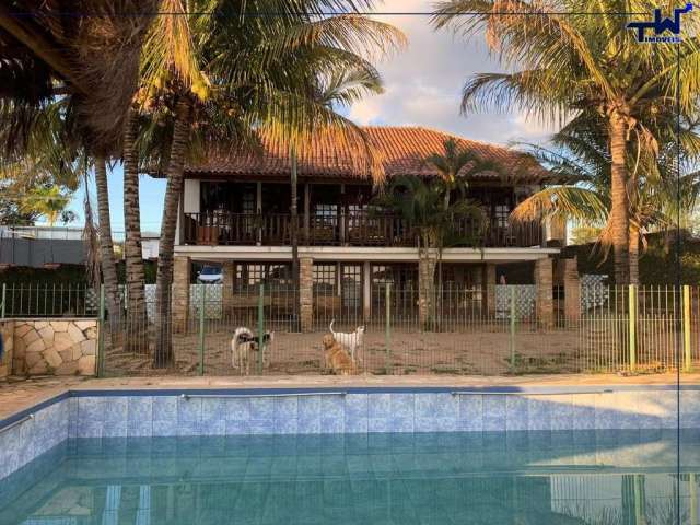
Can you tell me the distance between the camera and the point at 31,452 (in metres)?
5.99

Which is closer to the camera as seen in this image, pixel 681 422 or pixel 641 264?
pixel 681 422

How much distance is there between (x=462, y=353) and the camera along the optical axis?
1202 cm

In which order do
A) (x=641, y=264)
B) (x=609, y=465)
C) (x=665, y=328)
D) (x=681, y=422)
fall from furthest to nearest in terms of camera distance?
(x=641, y=264) → (x=665, y=328) → (x=681, y=422) → (x=609, y=465)

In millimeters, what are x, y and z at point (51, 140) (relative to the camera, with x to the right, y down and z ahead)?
(-5816, -2380, 10703)

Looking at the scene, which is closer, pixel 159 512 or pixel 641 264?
pixel 159 512

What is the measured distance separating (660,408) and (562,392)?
1.46 metres

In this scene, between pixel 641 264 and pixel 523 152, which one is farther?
pixel 641 264

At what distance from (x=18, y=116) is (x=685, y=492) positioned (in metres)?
9.32

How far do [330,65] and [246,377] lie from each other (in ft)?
18.0

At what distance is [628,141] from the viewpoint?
12.2m

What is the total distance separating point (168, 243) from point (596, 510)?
758 cm

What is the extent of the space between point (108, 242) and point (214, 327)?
460cm

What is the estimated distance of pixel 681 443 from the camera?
737 cm

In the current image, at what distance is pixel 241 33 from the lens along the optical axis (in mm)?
8727

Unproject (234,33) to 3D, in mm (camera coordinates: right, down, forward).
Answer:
(-1836, -3645, 8727)

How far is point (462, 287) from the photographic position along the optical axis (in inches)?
835

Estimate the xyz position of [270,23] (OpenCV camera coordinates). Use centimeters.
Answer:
(-121, -364, 835)

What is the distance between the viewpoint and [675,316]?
8750 millimetres

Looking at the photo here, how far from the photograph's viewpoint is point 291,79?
371 inches

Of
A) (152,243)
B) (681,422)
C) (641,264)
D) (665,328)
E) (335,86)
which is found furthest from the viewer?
(152,243)

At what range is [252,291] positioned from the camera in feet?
65.1

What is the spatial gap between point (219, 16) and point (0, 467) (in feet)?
22.2
